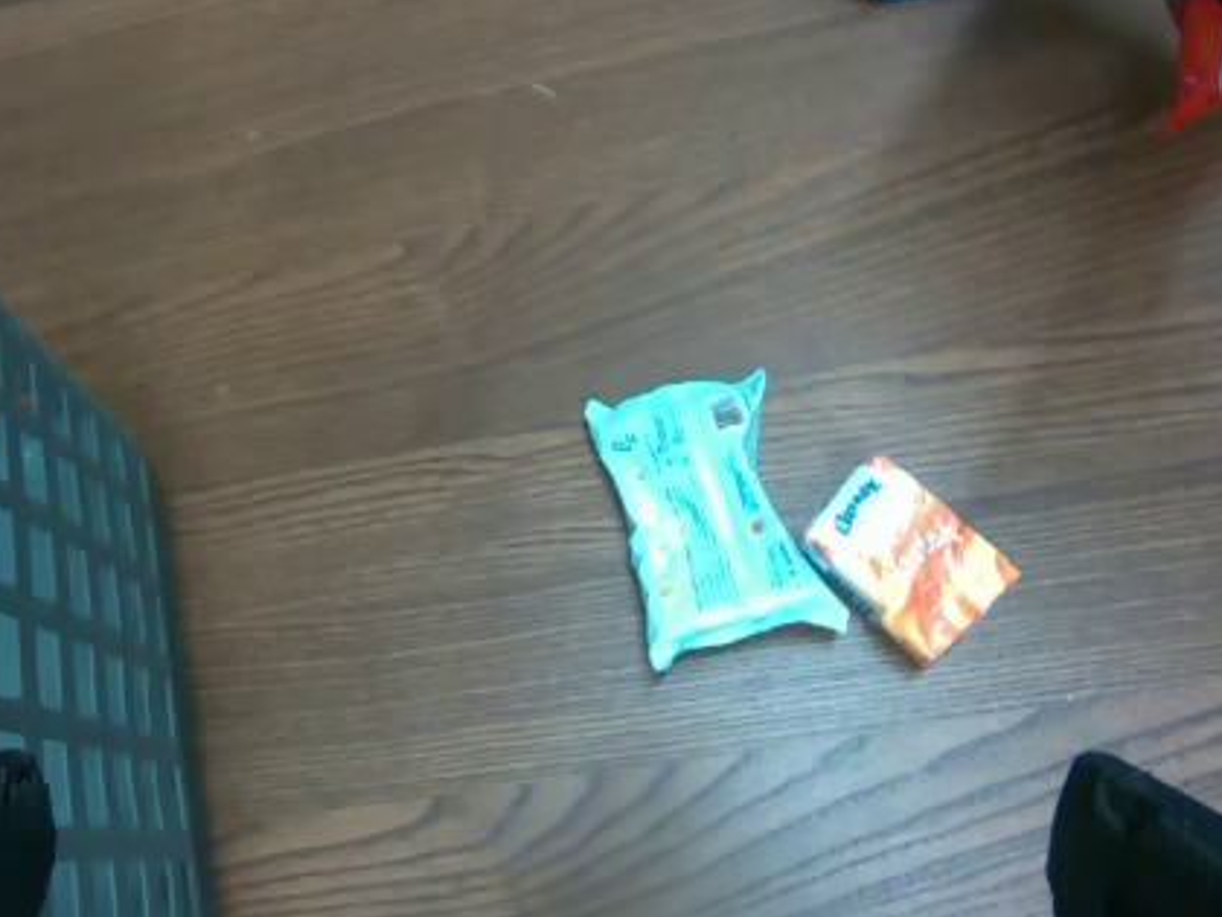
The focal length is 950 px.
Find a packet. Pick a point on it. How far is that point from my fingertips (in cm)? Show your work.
Where the fingertips would meet: at (526, 805), depth ≈ 9.5 cm
Packet: at (728, 580), depth ≈ 39.2 cm
Ahead = object depth - fingertip depth = 39.2 - 9.5 = 29.7 cm
Right of the fingertips ≈ 8.1 cm
Down from the fingertips ≈ 1.2 cm
Total distance = √(ahead² + right² + down²) = √(29.7² + 8.1² + 1.2²) = 30.8 cm
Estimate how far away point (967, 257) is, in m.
0.45
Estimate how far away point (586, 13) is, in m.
0.54
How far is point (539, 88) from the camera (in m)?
0.53
